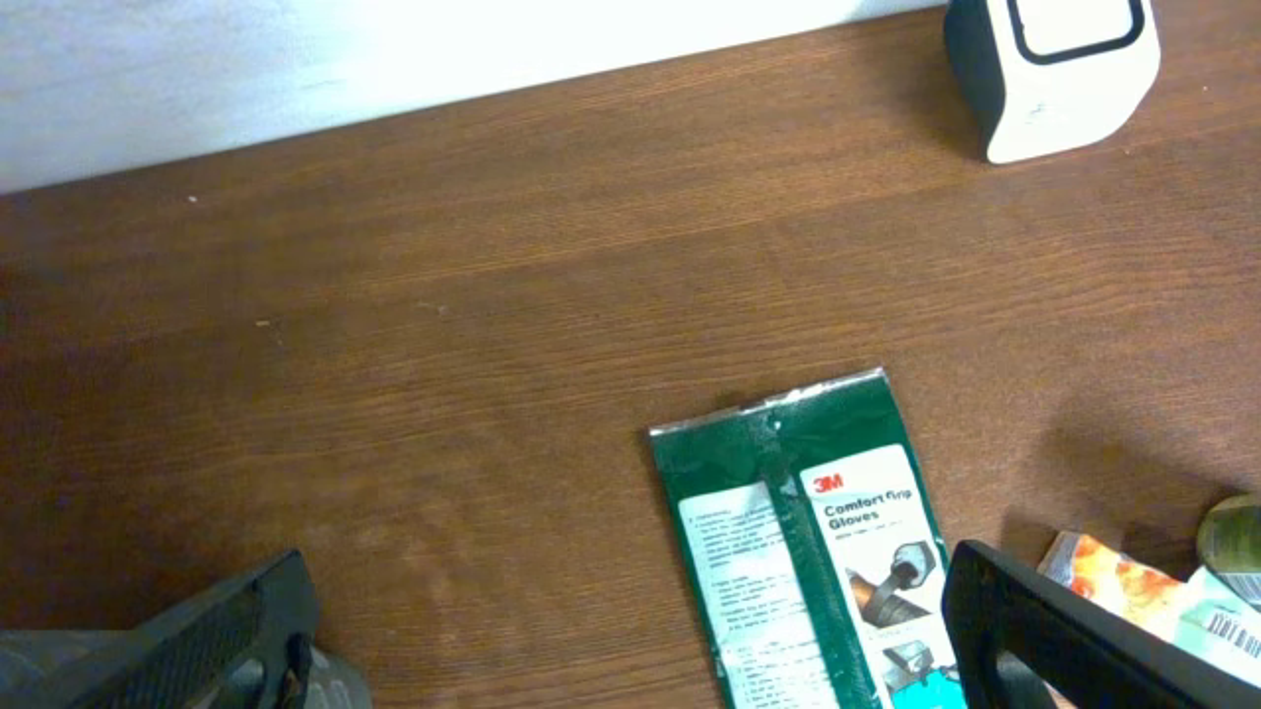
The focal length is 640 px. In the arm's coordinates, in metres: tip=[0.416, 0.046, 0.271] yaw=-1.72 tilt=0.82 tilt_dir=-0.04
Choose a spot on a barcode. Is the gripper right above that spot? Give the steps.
Barcode: pixel (1224, 627)
Going straight down, the gripper lands at: (685, 589)
Error right in the image ≈ 0.257 m
Error up in the image ≈ -0.017 m
Image right, in the arm's axes = (cos(yaw), sin(yaw)) = (cos(-1.72), sin(-1.72)) = (-0.149, -0.989)
Image up, in the arm's axes = (-sin(yaw), cos(yaw)) = (0.989, -0.149)
Move = error right · image right + error up · image up = 0.257 · (-0.149, -0.989) + (-0.017) · (0.989, -0.149) = (-0.055, -0.252) m
Goal = tip + move = (0.416, 0.046) + (-0.055, -0.252) = (0.361, -0.206) m
Length of the move = √((-0.055)² + (-0.252)²) = 0.258 m
Lined up (within 0.02 m)? 0.258 ≥ 0.02, so no
